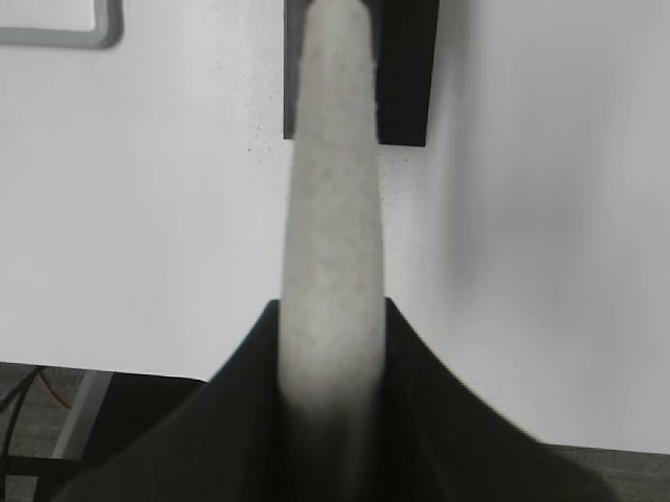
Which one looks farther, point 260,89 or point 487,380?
point 487,380

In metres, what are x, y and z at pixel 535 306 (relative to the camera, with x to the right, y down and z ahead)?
(0.118, 0.045, 0.307)

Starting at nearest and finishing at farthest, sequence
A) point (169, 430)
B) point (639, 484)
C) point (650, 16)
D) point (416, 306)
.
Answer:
point (169, 430) → point (650, 16) → point (416, 306) → point (639, 484)

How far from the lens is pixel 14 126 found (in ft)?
0.96

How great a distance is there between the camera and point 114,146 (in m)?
0.29

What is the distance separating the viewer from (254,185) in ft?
0.97

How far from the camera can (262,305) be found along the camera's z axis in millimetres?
318

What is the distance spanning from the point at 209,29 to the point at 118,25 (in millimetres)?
48

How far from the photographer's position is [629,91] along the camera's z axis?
266 mm

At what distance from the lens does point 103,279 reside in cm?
32.0

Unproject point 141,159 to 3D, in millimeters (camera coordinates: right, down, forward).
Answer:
(-112, -41, 295)

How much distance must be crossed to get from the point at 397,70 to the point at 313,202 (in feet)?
0.64

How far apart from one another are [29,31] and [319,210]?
0.863 ft

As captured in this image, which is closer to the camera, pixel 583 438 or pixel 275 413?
pixel 275 413

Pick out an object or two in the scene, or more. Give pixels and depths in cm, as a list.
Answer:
- black knife stand (402,73): 26.6 cm

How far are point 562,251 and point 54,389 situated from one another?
1344 mm

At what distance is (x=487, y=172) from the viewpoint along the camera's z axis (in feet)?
0.93

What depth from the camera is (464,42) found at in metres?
0.26
